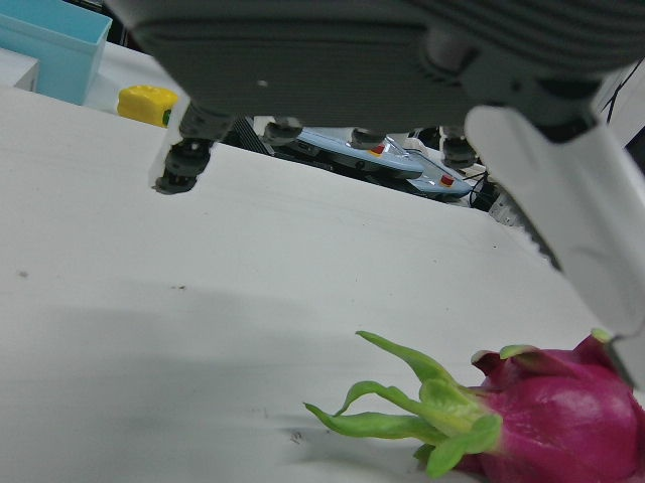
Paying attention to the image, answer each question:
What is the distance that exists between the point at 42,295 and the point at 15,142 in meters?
0.213

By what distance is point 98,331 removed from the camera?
0.932 feet

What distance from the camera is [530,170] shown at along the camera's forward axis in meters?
0.080

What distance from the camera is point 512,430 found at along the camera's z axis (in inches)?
9.93

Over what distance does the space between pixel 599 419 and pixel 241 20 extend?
10.73 inches

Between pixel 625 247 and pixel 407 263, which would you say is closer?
pixel 625 247

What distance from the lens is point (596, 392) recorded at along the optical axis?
26.1 cm

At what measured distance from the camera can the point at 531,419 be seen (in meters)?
0.254

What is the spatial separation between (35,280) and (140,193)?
0.510 feet

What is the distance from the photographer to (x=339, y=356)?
0.353 m

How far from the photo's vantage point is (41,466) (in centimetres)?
20.9

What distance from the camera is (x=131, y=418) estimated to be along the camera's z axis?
0.804 ft

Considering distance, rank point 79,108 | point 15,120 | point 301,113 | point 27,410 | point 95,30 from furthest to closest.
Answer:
point 95,30 → point 79,108 → point 15,120 → point 27,410 → point 301,113

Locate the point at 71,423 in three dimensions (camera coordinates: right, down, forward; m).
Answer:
(-0.125, 0.091, 0.230)

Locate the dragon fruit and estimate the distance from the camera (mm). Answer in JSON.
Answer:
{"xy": [563, 423], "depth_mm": 248}

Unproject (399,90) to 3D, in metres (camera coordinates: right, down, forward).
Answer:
(0.014, -0.028, 0.086)

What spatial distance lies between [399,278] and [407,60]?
432 millimetres

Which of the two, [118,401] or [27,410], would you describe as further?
[118,401]
